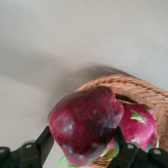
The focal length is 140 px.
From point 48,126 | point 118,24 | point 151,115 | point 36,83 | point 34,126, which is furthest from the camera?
point 34,126

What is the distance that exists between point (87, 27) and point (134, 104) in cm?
19.0

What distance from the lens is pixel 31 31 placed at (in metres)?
0.282

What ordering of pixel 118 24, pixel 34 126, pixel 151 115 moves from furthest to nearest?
pixel 34 126, pixel 118 24, pixel 151 115

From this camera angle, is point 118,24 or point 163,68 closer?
point 118,24

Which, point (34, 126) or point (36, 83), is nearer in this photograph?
point (36, 83)

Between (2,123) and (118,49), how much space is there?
1.093 ft

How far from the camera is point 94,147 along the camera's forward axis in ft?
0.407

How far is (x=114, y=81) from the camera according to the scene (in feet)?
0.862

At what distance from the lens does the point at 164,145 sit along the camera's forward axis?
0.363 m

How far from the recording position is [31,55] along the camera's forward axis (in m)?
0.296

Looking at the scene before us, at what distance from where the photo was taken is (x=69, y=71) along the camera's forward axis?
12.28 inches

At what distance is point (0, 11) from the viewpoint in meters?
0.268

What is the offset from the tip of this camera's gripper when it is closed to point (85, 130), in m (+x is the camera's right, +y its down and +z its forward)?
(0.002, -0.023, -0.045)

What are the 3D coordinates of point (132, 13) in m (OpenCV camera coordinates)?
(0.101, -0.149, 0.280)

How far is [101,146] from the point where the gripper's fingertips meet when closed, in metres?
0.040

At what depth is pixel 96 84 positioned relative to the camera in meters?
0.256

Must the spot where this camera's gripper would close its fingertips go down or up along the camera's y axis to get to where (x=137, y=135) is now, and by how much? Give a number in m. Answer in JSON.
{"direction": "down", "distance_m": 0.031}

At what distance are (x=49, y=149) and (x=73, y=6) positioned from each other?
0.257 m

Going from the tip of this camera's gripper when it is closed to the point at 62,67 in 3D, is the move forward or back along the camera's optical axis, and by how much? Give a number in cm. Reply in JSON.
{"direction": "forward", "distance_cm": 14.5}

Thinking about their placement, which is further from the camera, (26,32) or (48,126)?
(26,32)

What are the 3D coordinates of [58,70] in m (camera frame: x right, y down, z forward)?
(-0.058, -0.031, 0.310)

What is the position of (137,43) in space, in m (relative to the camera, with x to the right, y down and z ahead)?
(0.121, -0.092, 0.300)

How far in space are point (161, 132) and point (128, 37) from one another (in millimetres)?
285

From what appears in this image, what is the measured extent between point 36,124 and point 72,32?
243 mm

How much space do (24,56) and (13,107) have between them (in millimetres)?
127

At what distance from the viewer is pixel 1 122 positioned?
344 mm
